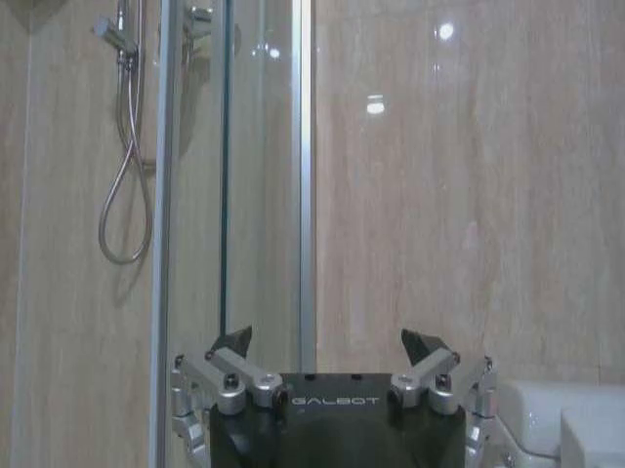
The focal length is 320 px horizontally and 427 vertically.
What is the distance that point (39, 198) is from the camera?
0.906 metres

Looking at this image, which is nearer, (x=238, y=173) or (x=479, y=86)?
(x=238, y=173)

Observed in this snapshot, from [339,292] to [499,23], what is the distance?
1.904ft

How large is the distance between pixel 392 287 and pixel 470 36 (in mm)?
461

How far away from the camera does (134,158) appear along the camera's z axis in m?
0.822

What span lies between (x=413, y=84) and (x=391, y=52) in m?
0.080

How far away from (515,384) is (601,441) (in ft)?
0.600

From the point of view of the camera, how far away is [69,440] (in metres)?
0.844

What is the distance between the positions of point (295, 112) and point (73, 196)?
25.79 inches

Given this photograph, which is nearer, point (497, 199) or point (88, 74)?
point (497, 199)

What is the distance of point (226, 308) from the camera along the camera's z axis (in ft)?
1.207

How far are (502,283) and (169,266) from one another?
0.655 metres

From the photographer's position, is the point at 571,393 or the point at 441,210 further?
the point at 441,210

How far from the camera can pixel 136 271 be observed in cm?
82.8

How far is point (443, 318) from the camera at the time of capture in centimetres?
69.7

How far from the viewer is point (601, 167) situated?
2.132 ft

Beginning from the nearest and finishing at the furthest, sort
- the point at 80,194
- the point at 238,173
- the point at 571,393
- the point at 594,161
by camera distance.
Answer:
the point at 238,173
the point at 571,393
the point at 594,161
the point at 80,194

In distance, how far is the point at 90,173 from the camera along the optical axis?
873 millimetres

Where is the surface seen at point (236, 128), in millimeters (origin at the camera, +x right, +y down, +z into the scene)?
(-94, -104, 390)

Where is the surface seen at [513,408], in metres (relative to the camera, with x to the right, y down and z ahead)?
(0.358, 0.224, 0.561)

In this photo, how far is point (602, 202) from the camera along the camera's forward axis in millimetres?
644

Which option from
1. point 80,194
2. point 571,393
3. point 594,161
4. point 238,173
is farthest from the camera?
point 80,194

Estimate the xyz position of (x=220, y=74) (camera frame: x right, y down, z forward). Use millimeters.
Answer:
(-110, -148, 373)
